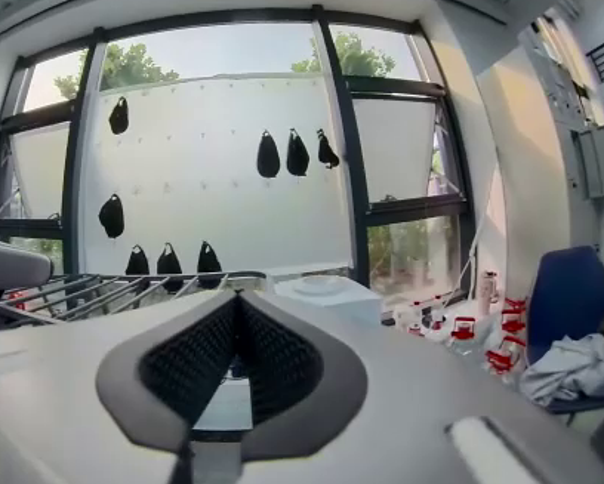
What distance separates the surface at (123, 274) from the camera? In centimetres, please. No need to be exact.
~107 cm

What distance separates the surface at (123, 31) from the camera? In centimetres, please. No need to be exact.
~80 cm

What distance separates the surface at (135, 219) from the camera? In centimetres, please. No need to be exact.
~105 cm

